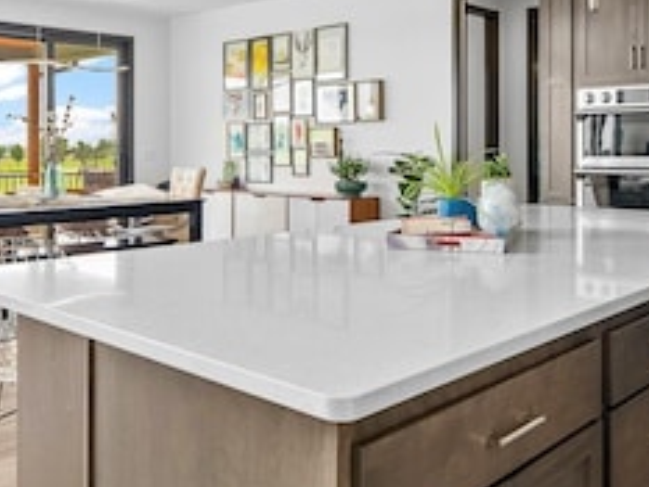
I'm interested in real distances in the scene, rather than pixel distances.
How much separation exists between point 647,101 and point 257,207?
3.81 meters

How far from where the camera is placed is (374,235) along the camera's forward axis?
2.49 meters

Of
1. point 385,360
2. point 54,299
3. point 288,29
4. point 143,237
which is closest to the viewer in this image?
point 385,360

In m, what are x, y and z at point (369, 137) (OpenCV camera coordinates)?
(0.41, -0.97, 6.86)

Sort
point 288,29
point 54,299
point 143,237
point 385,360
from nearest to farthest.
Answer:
point 385,360 < point 54,299 < point 143,237 < point 288,29

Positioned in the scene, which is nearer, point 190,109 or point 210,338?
point 210,338

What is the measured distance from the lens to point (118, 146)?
8.58 metres

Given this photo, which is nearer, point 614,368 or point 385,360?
point 385,360

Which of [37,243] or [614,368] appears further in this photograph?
[37,243]

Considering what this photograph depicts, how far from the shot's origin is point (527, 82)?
667cm

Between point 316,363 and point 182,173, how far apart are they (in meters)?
6.44

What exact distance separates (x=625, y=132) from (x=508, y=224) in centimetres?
288

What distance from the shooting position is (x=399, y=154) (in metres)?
6.58

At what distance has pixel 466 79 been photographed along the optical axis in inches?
243

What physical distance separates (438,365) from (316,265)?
0.88 metres

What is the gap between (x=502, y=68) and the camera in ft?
21.7

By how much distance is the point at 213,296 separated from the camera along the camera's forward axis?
1.51 m

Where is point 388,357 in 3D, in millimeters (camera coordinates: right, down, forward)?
(89, 152, 1073)

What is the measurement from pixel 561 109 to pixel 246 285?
3826 mm

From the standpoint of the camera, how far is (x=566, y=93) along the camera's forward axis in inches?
192

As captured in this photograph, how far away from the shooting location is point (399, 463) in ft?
3.37

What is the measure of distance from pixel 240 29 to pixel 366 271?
21.7 ft

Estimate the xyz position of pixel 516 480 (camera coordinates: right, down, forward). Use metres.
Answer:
(0.30, 0.37, 1.25)
